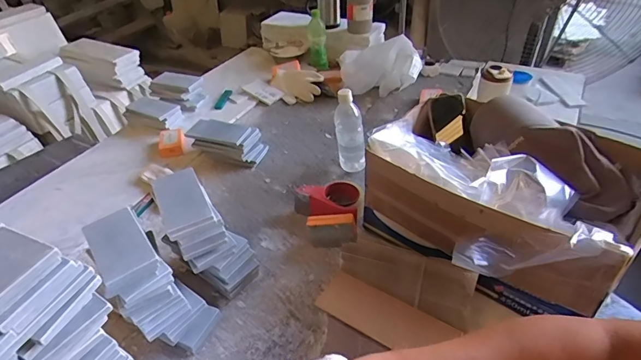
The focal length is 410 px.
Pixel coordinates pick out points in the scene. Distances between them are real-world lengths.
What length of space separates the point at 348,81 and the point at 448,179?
0.785 metres

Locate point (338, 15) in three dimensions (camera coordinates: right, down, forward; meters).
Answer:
(0.067, -0.620, 1.553)

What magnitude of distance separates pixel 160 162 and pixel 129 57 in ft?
4.675

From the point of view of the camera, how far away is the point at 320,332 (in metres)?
0.687

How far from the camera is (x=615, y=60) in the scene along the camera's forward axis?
184.3 cm

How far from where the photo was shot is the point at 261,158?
3.488ft

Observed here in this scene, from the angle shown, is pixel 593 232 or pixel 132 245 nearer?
pixel 593 232

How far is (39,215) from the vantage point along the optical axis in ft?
3.087

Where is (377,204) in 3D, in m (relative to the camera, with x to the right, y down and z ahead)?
(0.106, 0.045, 0.763)

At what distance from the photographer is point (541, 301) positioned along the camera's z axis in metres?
0.624

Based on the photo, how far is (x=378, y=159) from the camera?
70.3cm

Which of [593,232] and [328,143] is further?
[328,143]

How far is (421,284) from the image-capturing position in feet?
2.085

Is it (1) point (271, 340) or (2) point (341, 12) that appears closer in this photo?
(1) point (271, 340)

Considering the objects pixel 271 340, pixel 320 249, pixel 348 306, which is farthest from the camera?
pixel 320 249

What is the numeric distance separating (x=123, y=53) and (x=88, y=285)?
213.6 cm

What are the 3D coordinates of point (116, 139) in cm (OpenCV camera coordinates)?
(-56.6, -11.1, 114.4)

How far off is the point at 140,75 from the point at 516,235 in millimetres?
2234

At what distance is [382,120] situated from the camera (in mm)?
1200

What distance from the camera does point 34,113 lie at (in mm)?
1898

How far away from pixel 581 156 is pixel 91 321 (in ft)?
2.384

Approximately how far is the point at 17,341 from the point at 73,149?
1.304 metres

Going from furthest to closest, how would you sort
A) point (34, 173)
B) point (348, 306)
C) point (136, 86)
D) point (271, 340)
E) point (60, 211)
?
point (136, 86)
point (34, 173)
point (60, 211)
point (271, 340)
point (348, 306)
